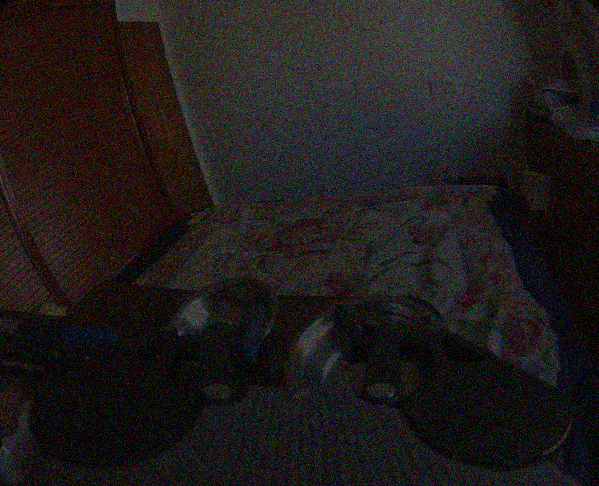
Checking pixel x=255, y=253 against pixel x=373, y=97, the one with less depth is pixel x=255, y=253.
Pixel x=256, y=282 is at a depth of 32.0 centimetres.
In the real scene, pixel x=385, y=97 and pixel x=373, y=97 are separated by 8.4 centimetres, point to point.
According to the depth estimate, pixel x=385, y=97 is 155.6 centimetres from the camera.
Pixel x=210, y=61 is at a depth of 173.4 centimetres.
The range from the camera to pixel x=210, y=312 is 32.2 centimetres.
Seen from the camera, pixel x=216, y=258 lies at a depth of 103.9 centimetres.
